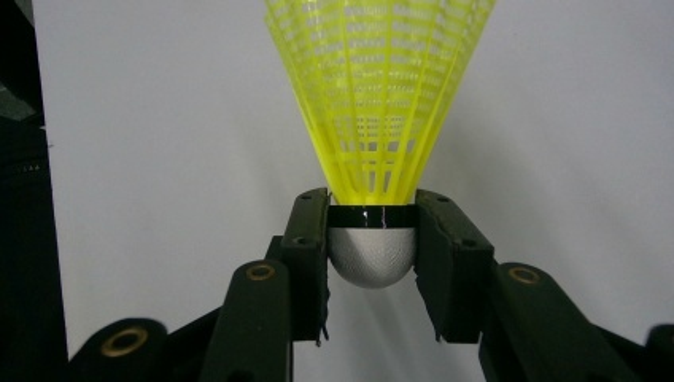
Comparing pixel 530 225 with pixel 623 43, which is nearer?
pixel 530 225

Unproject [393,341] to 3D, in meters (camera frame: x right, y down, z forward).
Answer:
(0.022, 0.057, 0.131)

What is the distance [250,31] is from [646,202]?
206 mm

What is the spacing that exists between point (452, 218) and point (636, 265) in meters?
0.10

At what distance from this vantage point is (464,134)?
0.16 meters

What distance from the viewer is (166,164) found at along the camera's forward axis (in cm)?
16.7

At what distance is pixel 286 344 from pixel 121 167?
0.16m

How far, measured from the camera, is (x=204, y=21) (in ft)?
0.65

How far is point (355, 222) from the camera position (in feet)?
0.27

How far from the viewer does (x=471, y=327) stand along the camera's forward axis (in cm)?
7.3

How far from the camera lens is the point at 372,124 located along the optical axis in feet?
0.27

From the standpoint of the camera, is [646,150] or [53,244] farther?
[53,244]

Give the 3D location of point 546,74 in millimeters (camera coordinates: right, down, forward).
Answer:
(102, -57, 167)

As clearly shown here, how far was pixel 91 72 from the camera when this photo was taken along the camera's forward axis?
0.632 ft

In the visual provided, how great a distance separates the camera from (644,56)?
166 mm

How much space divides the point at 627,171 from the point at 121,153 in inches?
9.18

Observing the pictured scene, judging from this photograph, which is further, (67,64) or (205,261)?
(67,64)

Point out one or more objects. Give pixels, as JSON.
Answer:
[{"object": "yellow mesh skirt", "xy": [380, 88]}]
